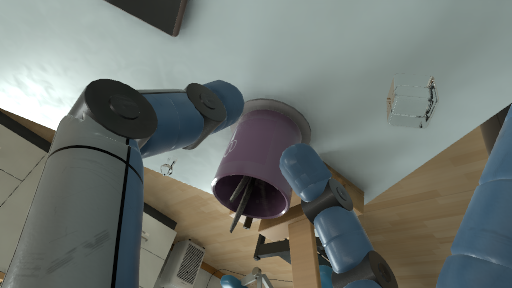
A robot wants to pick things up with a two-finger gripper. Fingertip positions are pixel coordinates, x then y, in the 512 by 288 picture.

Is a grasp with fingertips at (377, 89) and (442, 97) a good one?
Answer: Yes

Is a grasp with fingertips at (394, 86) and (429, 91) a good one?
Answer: No

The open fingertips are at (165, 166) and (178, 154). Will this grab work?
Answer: Yes

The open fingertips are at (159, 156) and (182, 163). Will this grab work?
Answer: Yes

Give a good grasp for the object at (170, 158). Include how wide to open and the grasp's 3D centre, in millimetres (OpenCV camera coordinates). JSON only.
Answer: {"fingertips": [[158, 154], [184, 166]], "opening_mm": 44, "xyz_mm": [-130, 25, 496]}

